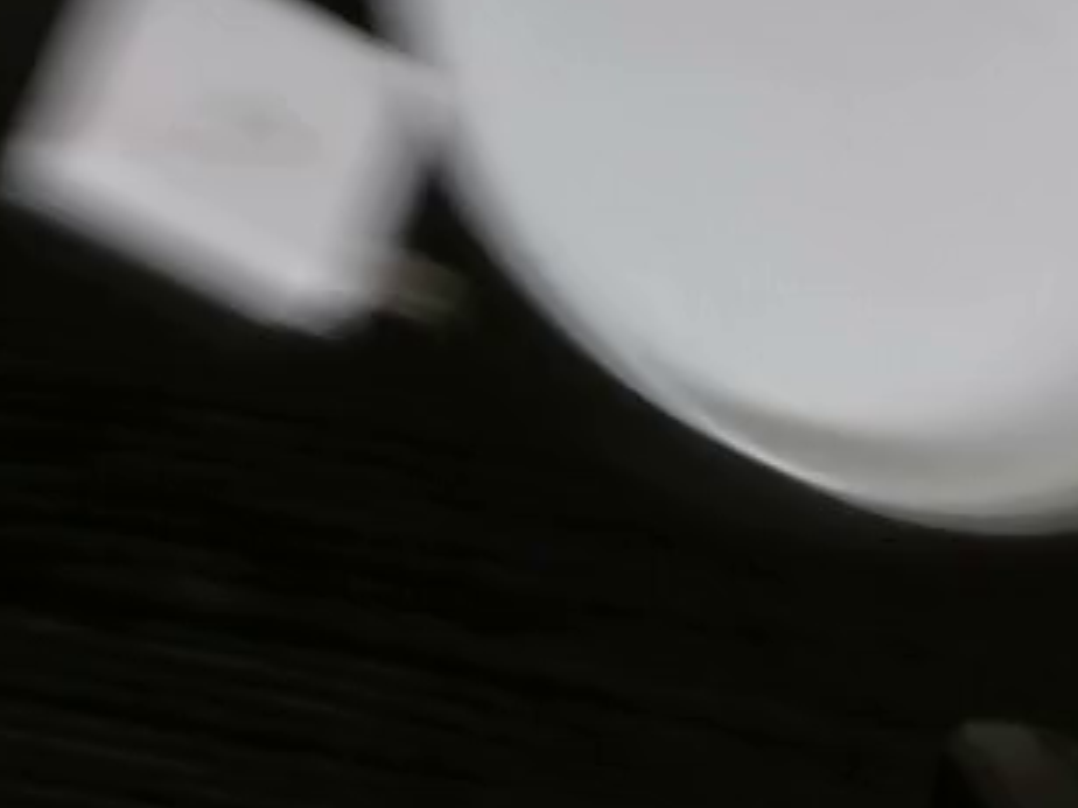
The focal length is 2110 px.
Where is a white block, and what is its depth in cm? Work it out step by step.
Position in the image: (218, 138)
Edge pixels: (165, 270), (294, 2)
Span in the image = √((294 - 165)² + (270 - 2)²) = 297 px
Actual span ≈ 5.3 cm
Distance = focal length × actual span / span in the image = 2110 × 5.3 / 297 = 37.7 cm
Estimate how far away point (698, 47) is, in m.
0.40
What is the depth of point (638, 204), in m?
0.39
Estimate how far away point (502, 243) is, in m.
0.38
